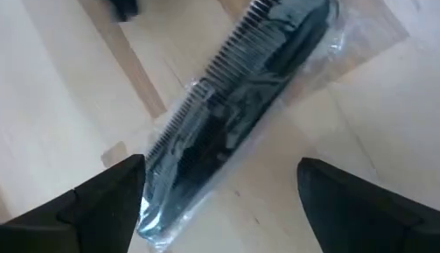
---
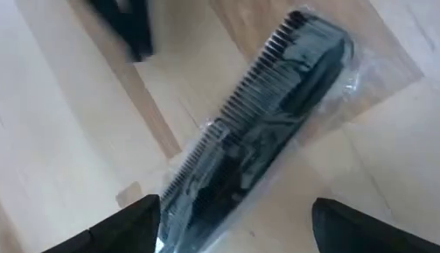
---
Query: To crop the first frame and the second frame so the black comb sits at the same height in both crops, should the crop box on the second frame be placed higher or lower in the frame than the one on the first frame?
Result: lower
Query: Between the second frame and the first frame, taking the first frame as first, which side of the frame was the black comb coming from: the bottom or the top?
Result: the top
